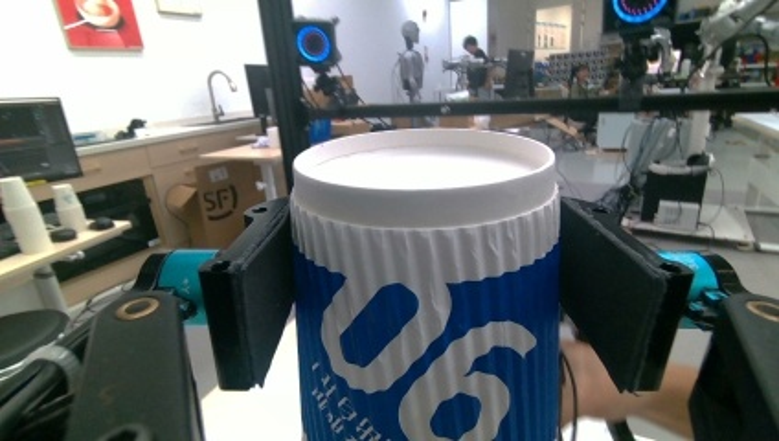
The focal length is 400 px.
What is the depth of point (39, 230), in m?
1.283
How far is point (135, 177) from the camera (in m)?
2.500
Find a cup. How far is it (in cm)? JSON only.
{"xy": [423, 228], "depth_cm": 7.0}
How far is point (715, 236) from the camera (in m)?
2.472
